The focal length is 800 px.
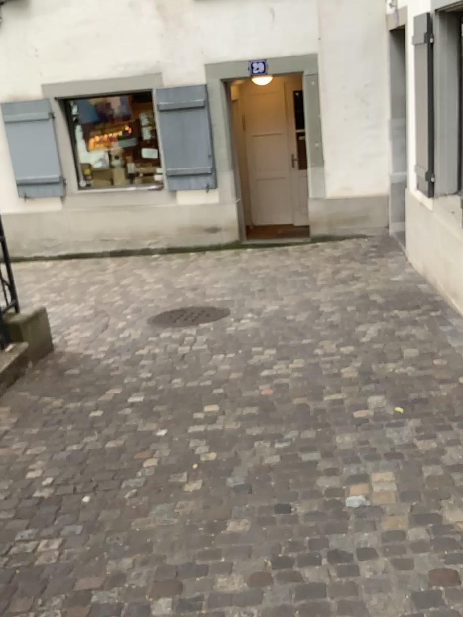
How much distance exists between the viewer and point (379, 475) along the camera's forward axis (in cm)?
332

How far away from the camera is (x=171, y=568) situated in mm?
2821

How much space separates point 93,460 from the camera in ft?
12.8

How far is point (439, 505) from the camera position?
2.98 meters

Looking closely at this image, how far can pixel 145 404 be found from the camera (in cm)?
461

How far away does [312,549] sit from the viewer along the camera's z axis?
281 cm

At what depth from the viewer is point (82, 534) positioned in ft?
10.4

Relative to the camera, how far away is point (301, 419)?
4068mm

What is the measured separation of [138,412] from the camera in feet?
14.8
